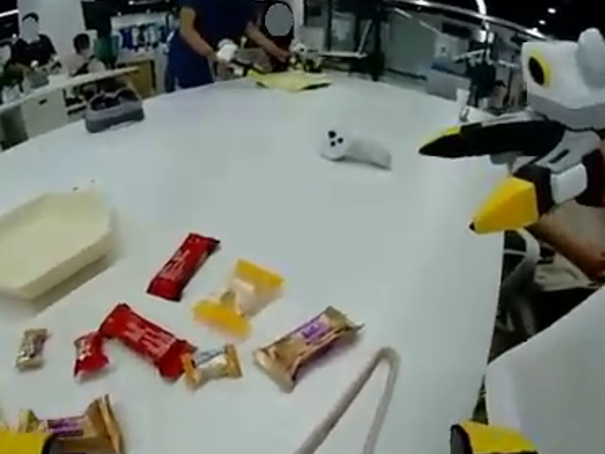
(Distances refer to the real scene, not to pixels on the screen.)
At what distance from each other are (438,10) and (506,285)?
5381 mm

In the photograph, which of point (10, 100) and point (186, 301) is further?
point (10, 100)

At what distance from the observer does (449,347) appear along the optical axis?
27.2cm

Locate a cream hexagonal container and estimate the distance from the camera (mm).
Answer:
(41,243), 339 mm

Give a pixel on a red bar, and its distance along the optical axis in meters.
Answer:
[182, 264], 0.317 meters

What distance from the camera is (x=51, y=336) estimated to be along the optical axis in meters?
0.234

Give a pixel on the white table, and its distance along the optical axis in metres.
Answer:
(208, 166), 0.562 metres

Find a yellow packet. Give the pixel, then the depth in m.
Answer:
[236,295], 0.279 m

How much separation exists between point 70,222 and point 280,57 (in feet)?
5.210

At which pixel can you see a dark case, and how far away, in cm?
[109,111], 78.2 cm

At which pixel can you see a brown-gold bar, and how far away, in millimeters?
[308,345], 243 millimeters

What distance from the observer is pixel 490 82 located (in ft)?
14.127

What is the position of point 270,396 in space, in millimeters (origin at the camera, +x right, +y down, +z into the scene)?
(-20, 118, 221)

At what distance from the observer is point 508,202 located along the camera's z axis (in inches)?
7.23

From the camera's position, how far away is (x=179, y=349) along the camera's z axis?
236 millimetres

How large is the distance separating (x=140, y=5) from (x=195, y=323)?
6.225 m

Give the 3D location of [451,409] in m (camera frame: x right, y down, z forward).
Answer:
(0.120, 0.132, 0.219)

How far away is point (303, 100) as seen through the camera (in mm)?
1096

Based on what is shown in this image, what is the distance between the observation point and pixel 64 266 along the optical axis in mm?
280

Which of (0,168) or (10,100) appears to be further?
(10,100)

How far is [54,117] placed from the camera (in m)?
2.140

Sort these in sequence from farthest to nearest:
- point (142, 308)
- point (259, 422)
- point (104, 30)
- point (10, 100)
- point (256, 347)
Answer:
point (104, 30), point (10, 100), point (142, 308), point (256, 347), point (259, 422)

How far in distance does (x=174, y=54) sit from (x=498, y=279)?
156.5cm
